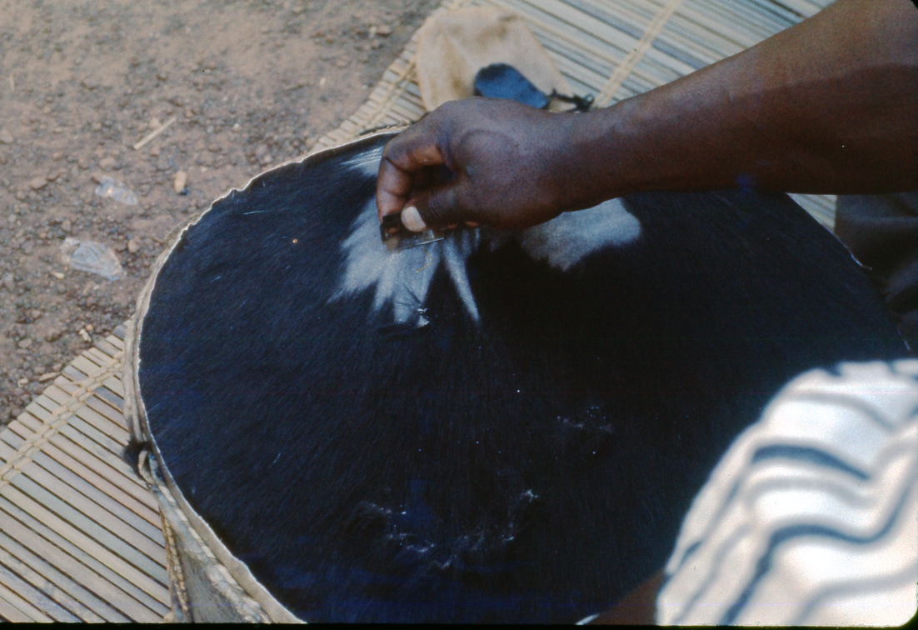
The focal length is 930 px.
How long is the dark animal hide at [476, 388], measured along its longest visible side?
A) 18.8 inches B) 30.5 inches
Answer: A) 18.8 inches
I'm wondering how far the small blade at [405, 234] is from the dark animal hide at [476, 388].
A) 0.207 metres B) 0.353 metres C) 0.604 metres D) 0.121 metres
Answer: D) 0.121 metres
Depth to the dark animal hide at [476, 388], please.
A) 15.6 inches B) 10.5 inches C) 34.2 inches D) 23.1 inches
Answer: D) 23.1 inches
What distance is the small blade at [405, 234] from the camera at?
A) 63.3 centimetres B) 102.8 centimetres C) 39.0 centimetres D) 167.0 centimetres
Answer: A) 63.3 centimetres
